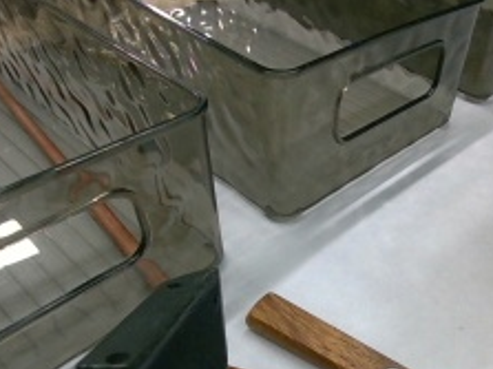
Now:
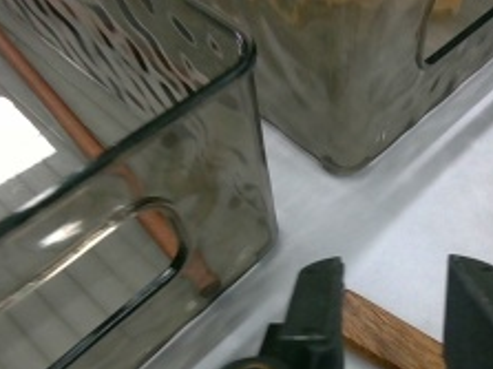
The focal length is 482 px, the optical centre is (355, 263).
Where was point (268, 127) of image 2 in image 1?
[225, 185]
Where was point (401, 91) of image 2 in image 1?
[323, 158]
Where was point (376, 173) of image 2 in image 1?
[307, 220]
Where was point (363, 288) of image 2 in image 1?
[287, 298]
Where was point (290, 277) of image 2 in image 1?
[229, 288]
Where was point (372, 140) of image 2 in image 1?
[302, 193]
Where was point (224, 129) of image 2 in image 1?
[182, 152]
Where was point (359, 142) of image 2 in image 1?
[291, 193]
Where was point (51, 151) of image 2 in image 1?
hidden
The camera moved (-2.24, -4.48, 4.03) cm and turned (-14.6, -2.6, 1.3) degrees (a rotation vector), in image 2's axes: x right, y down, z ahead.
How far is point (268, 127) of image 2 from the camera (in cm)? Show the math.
Same point in image 1: (225, 185)
Lens distortion: small
Without the rotation = (225, 185) rotated by (14.6, 2.6, -1.3) degrees = (236, 55)
Disparity in y = 55 - 127 = -72 px
Pixels from centre = 55 - 263 = -208 px
Depth = (focal length * move down - pixels from centre * move ahead) / disparity = (482 * (-4.48) - (-208) * 4.03) / (-72) = (-2159.36 - (-838.24)) / (-72) = -1321.12 / (-72) = 18.3 cm
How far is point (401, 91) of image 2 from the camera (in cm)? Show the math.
Same point in image 1: (323, 158)
Lens distortion: small
Without the rotation = (323, 158) rotated by (14.6, 2.6, -1.3) degrees = (339, 20)
Disparity in y = 20 - 91 = -71 px
Pixels from centre = 20 - 263 = -243 px
Depth = (focal length * move down - pixels from centre * move ahead) / disparity = (482 * (-4.48) - (-243) * 4.03) / (-71) = (-2159.36 - (-979.29)) / (-71) = -1180.07 / (-71) = 16.6 cm
